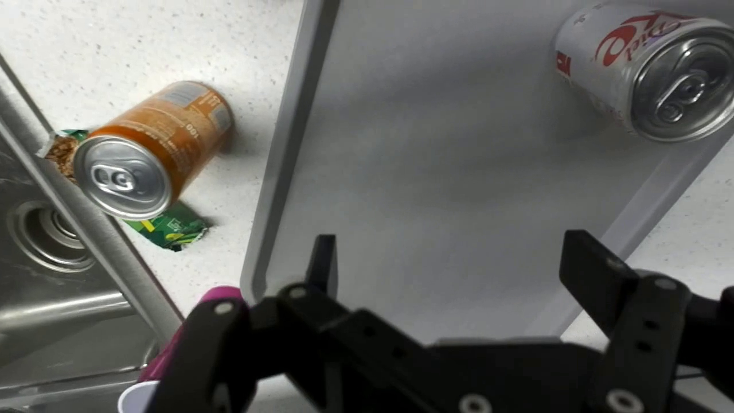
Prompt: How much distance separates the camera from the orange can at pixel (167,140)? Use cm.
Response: 23.4cm

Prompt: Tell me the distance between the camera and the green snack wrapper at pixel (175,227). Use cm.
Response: 34.2cm

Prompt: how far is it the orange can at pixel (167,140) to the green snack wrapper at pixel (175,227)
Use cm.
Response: 12.9cm

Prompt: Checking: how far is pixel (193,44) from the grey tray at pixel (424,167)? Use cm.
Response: 19.0cm

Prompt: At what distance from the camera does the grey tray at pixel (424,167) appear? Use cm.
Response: 33.6cm

